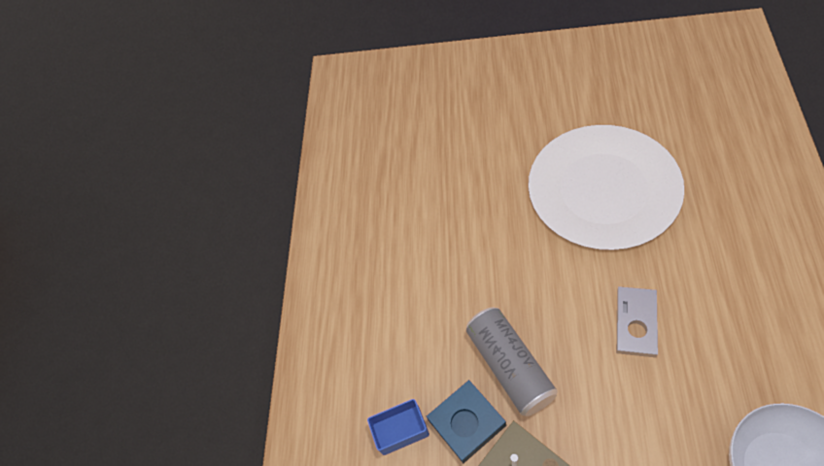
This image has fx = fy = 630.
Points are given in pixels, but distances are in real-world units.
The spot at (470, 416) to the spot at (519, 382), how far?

8 centimeters

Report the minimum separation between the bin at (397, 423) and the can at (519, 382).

10 centimeters

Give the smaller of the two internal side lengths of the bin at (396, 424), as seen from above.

4 centimeters

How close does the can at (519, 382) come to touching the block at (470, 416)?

2 centimeters

